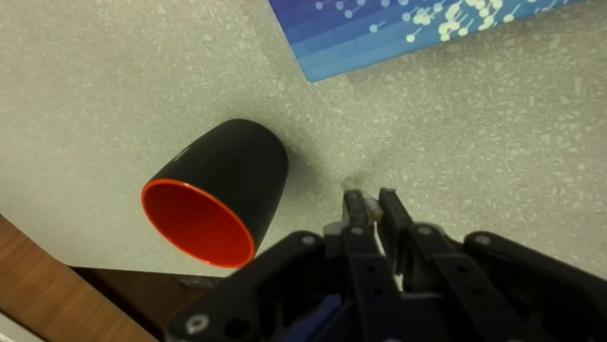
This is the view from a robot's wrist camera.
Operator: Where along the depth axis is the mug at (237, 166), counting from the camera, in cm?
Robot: Around 23.5 cm.
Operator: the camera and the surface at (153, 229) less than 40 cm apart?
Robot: Nope.
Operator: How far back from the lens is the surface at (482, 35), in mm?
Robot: Around 184 mm.
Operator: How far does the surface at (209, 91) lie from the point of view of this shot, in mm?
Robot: Around 276 mm.
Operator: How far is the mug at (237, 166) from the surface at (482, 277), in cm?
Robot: Around 17.2 cm.
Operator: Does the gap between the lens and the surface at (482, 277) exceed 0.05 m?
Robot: Yep.
